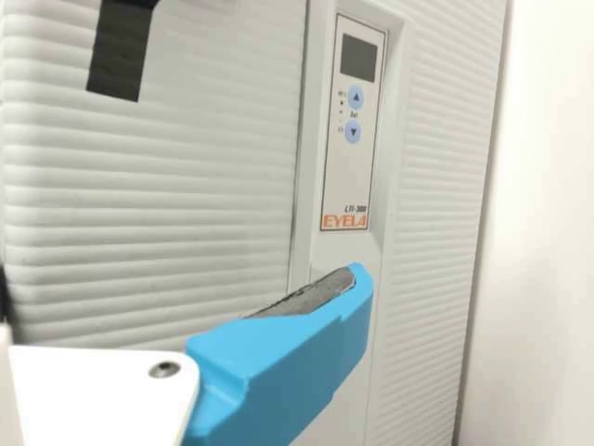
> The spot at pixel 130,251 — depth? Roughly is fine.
It's 14 cm away.
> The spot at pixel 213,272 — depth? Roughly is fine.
It's 16 cm away.
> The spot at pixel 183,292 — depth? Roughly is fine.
It's 15 cm away.
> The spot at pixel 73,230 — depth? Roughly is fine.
It's 13 cm away.
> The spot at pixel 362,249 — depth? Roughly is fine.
It's 20 cm away.
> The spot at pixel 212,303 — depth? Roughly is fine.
It's 16 cm away.
